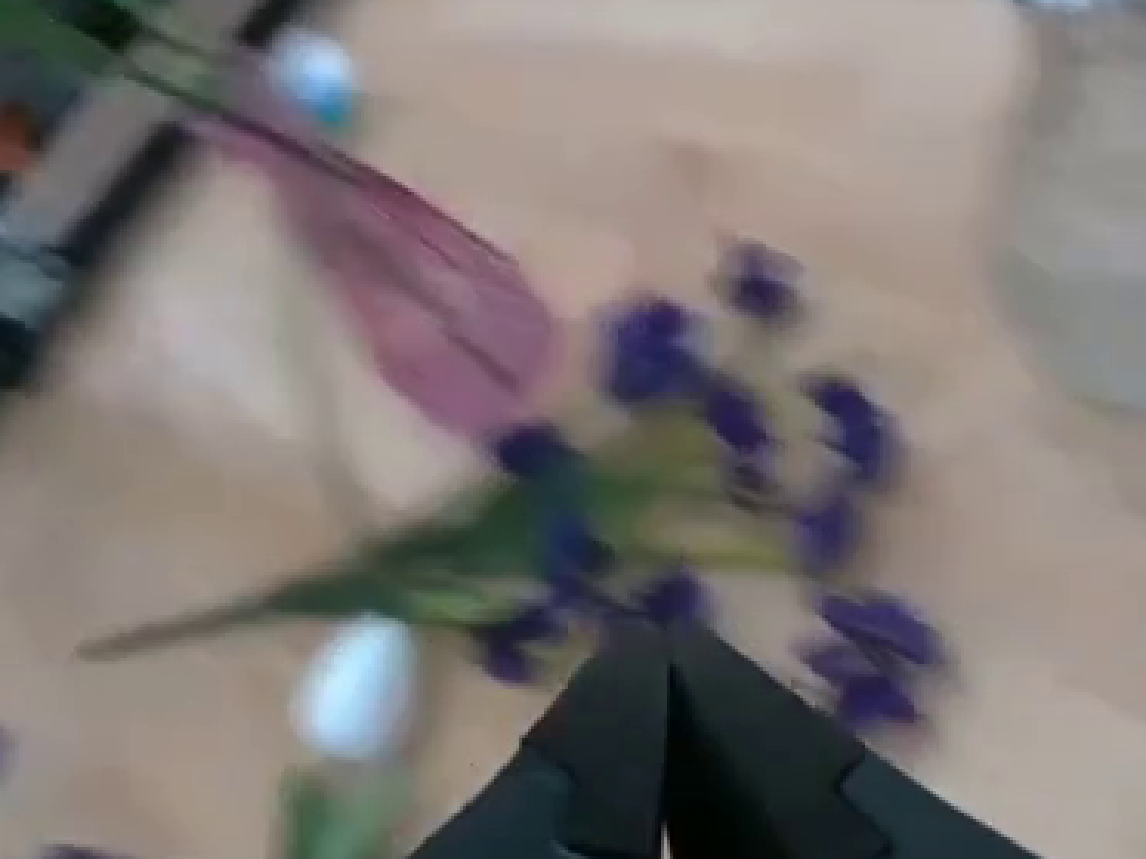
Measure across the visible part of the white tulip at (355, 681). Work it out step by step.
True span ≈ 4.6 cm
Endpoints: (355, 622), (355, 761)
Span in pixels = 761 − 622 = 139 px
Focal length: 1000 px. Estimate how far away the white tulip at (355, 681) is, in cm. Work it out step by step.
Depth = focal length × true span / span in pixels = 1000 × 4.6 / 139 = 33.1 cm
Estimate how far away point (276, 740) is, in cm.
37.3
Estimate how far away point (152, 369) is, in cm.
54.8
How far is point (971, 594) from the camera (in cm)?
26.6
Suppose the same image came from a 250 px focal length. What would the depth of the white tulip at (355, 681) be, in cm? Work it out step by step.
Depth = focal length × true span / span in pixels = 250 × 4.6 / 139 = 8.3 cm
